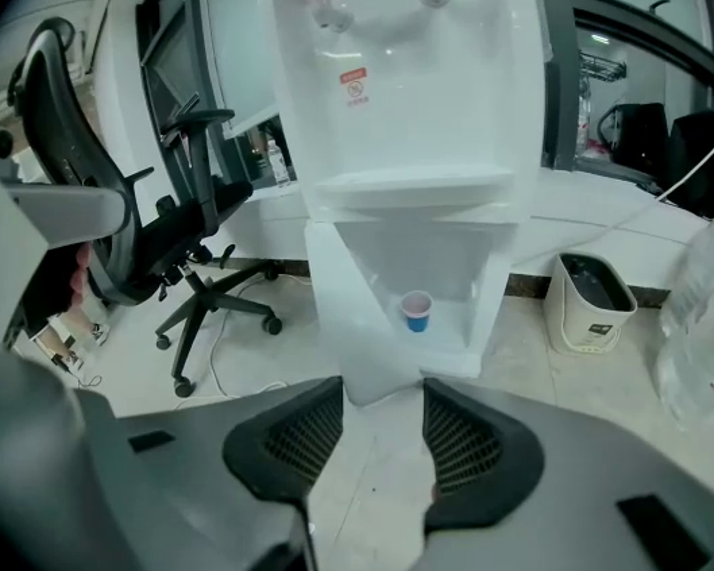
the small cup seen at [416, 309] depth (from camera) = 44.6cm
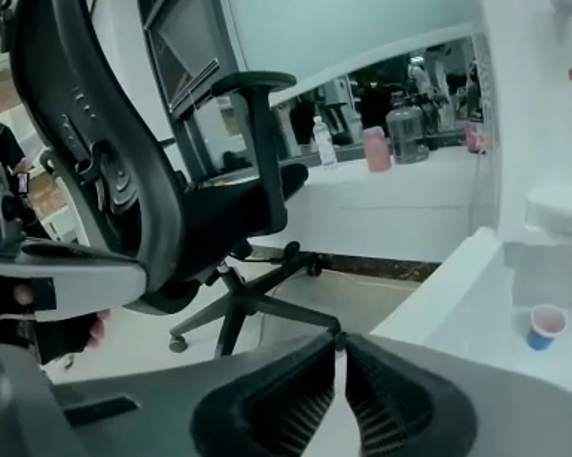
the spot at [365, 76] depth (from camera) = 76.7cm
